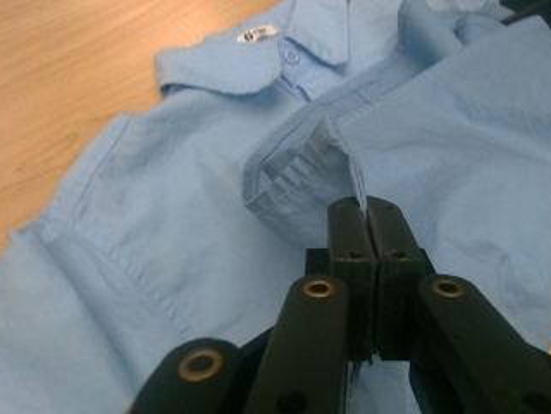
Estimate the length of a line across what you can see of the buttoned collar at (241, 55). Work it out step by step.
Physical size ≈ 14.3 cm
Edge pixels: (159, 82), (346, 22)
Size in pixels = √((346 − 159)² + (82 − 22)²) = 196 px
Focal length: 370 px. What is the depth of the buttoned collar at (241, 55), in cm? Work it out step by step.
Distance from the camera = focal length × physical size ÷ size in pixels = 370 × 14.3 ÷ 196 = 27.0 cm
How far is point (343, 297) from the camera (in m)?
0.070
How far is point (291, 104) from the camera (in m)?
0.245
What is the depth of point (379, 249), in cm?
8.2
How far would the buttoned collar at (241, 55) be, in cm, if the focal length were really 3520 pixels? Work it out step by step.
Distance from the camera = focal length × physical size ÷ size in pixels = 3520 × 14.3 ÷ 196 = 256.8 cm
